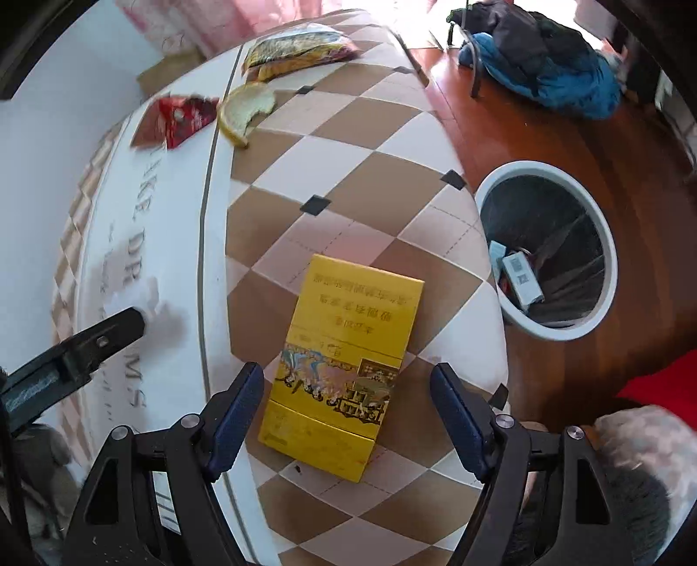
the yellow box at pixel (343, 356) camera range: 12.1 centimeters
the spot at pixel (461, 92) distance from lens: 62.4 centimeters
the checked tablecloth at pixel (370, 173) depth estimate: 14.6 centimeters
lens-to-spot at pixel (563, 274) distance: 35.7 centimeters
